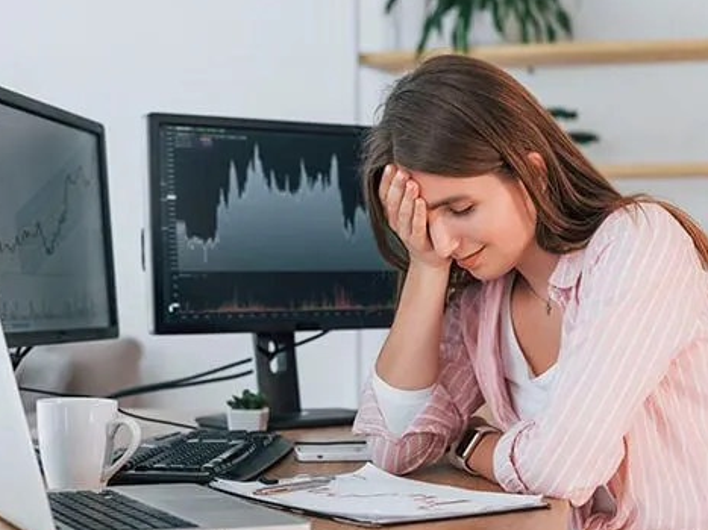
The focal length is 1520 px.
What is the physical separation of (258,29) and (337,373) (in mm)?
1033

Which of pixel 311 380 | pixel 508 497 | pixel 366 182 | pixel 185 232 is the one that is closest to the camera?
pixel 508 497

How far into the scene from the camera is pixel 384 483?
5.15 ft

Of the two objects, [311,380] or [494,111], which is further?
[311,380]

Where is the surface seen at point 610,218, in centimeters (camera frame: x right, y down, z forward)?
(27, -5, 161)

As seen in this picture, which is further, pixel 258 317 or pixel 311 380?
pixel 311 380

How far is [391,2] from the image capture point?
4.07 metres

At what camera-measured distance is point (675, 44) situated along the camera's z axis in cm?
381

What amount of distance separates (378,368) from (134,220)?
287cm

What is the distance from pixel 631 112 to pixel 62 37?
68.5 inches

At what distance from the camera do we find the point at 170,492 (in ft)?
4.63

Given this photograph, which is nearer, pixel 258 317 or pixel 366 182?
pixel 366 182

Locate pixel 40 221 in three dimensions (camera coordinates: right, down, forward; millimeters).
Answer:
(-384, -53, 1855)

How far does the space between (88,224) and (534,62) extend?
217 cm

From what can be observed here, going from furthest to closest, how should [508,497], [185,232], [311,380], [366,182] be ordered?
[311,380], [185,232], [366,182], [508,497]

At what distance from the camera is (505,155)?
1.57 metres

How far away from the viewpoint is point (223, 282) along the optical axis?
7.58 ft

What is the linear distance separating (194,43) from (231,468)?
3057 mm

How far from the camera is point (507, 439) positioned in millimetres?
1557

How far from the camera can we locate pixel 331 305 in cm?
239

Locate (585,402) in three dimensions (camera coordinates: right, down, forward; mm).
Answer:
(226, 134, 1477)

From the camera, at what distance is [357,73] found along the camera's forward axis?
13.1ft

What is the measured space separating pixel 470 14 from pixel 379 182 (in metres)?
2.30
